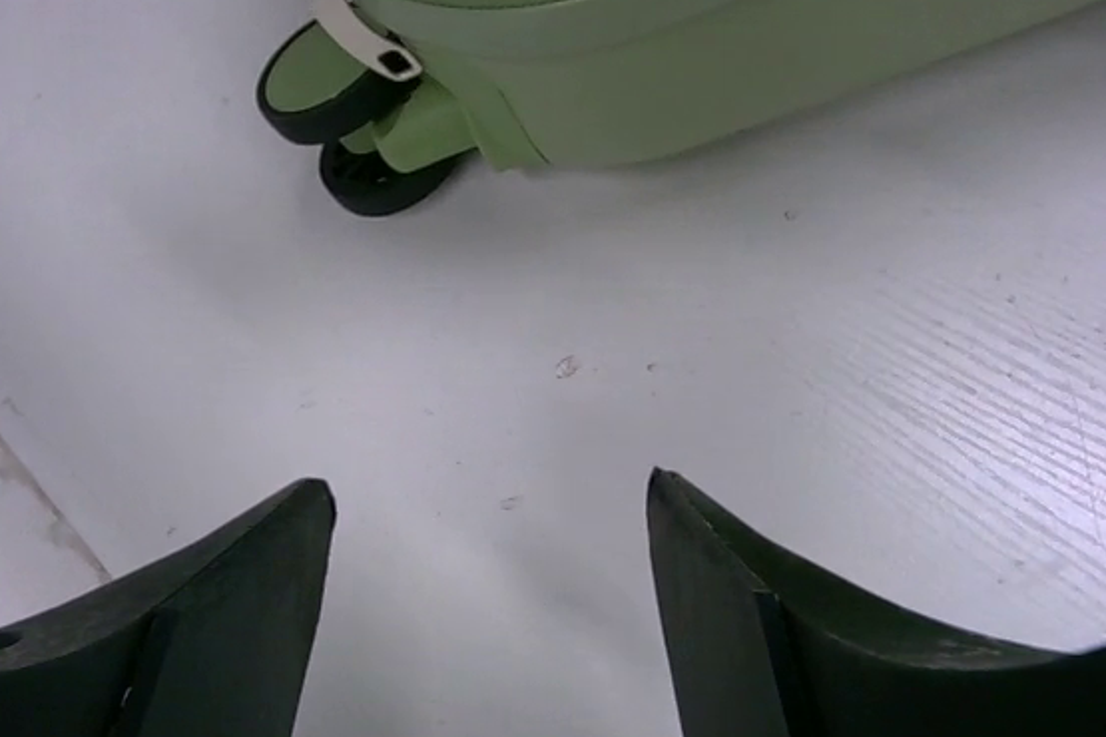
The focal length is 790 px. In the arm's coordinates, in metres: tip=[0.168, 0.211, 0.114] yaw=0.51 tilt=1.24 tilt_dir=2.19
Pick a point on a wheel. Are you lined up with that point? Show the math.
Wheel: at (359, 180)
Where the gripper would land, going straight down: (596, 557)
Offset right in the picture ≈ -0.074 m
Offset up in the picture ≈ 0.132 m
Picture right, in the arm's axes = (cos(yaw), sin(yaw)) = (cos(0.51), sin(0.51)) = (0.873, 0.488)
Picture up, in the arm's axes = (-sin(yaw), cos(yaw)) = (-0.488, 0.873)
Move = offset right × picture right + offset up × picture up = -0.074 × (0.873, 0.488) + 0.132 × (-0.488, 0.873) = (-0.129, 0.079) m
Goal = tip + move = (0.168, 0.211) + (-0.129, 0.079) = (0.039, 0.290) m
Distance to move = √((-0.129)² + 0.079²) = 0.151 m
Lined up (within 0.02 m)? 0.151 ≥ 0.02, so no
